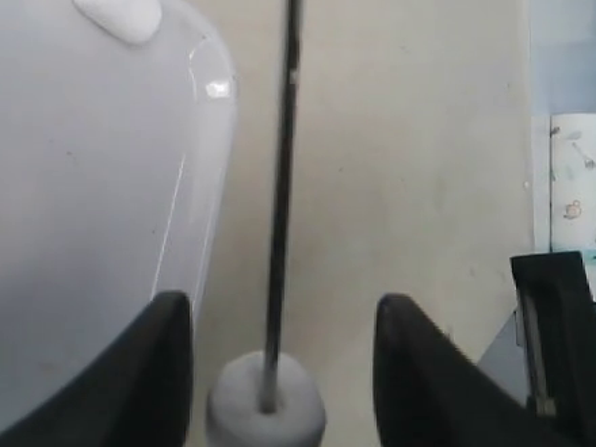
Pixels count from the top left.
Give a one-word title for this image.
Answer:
Gripper
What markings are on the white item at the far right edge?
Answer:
Small, faint printed designs
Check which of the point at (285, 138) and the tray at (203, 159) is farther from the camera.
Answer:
the point at (285, 138)
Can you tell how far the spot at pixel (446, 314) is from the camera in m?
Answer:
0.548 metres
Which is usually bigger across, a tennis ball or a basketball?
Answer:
A basketball
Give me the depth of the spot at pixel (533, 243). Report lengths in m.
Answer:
0.796 metres
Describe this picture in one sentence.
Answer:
A close, slightly blurry view looks down over a pale beige surface, with a thin dark rod meeting a rounded whitish object between two black gripper fingers and a large white tray-like item on the left.
